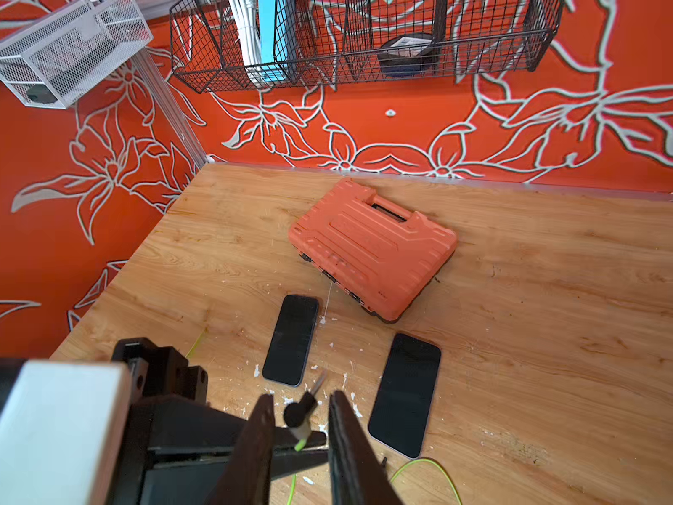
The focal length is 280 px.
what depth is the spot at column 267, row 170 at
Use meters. ~0.793 m
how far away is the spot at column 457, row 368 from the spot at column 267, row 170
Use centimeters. ~63.9 cm
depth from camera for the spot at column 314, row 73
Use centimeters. ~57.0 cm
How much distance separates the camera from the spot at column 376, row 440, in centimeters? ~40.3 cm
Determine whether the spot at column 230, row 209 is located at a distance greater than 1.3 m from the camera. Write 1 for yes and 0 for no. 0
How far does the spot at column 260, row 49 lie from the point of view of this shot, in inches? ~18.0 in
